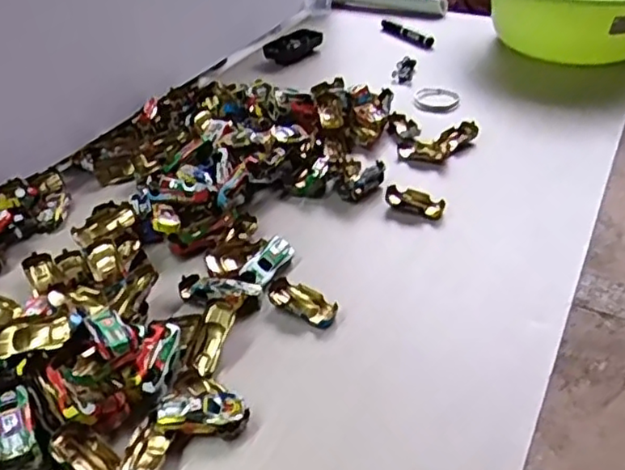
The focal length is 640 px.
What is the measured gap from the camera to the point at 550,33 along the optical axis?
1023 mm

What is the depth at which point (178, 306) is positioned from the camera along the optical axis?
573 millimetres

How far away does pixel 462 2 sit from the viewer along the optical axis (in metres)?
1.457

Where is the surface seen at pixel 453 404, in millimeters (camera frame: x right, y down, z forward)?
(104, 125, 476)

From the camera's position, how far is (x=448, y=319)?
554 mm

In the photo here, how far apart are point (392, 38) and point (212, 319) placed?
724mm

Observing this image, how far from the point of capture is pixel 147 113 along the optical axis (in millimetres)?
841

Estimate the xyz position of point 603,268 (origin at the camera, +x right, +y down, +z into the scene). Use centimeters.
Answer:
(74.5, 8.5, 164.9)

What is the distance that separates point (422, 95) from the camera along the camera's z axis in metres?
0.894

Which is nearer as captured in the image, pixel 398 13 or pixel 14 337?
pixel 14 337

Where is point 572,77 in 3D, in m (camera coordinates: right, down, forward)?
(0.357, -0.216, 0.881)

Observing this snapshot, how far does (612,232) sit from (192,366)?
4.977ft

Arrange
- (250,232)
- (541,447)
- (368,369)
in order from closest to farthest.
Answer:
(368,369) < (250,232) < (541,447)

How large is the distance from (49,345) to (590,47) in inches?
32.68

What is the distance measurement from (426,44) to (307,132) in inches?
15.04

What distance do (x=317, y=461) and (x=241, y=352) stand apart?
122 mm

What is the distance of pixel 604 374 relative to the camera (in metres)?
1.414

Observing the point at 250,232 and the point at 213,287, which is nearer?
the point at 213,287

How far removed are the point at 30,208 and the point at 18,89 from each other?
0.722ft

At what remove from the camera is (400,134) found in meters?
0.798

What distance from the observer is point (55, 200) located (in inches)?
27.20

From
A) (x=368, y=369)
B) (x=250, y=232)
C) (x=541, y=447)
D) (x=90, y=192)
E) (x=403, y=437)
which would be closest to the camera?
(x=403, y=437)

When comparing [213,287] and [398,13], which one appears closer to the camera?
[213,287]
